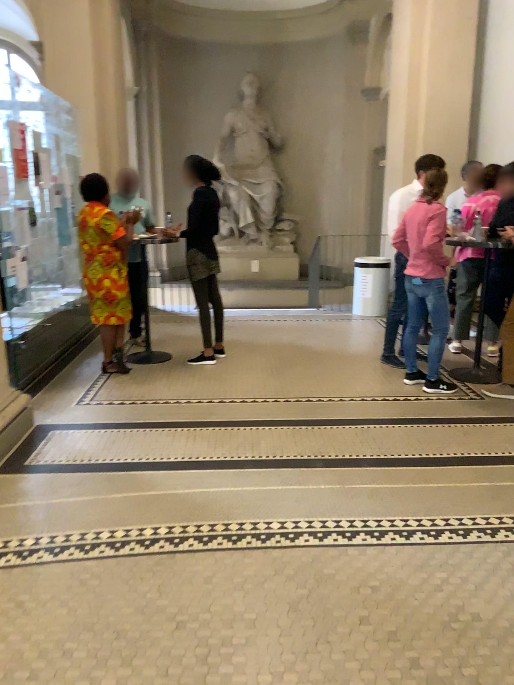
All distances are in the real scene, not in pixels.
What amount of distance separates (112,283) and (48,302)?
63cm

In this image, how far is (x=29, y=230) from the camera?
4508 millimetres

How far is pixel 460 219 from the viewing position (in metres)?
4.37

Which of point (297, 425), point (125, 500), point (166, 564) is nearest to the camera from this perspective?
point (166, 564)

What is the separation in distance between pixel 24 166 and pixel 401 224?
2.94m

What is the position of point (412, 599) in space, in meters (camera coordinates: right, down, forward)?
(0.57, 0.95, 2.09)

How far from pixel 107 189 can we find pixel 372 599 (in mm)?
3610

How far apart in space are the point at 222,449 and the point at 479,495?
141cm

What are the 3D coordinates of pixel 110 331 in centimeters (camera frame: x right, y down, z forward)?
(-123, -7, 471)

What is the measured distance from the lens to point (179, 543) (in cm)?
243

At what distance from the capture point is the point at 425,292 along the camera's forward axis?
14.1ft

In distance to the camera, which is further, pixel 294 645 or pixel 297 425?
pixel 297 425

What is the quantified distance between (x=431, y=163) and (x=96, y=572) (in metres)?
3.47

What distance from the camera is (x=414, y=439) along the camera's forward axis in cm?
344

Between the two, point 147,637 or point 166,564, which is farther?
point 166,564

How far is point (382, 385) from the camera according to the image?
447cm

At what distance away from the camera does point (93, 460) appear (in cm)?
319

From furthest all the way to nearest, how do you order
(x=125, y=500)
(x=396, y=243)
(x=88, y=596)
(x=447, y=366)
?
(x=447, y=366) → (x=396, y=243) → (x=125, y=500) → (x=88, y=596)

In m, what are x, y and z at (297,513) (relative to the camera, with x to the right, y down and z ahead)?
(0.18, 0.80, 2.62)

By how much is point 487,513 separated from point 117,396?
2701 mm

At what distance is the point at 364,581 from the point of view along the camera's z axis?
2.19 meters

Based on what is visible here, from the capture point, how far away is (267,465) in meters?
3.12

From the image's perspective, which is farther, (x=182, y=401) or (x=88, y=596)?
(x=182, y=401)
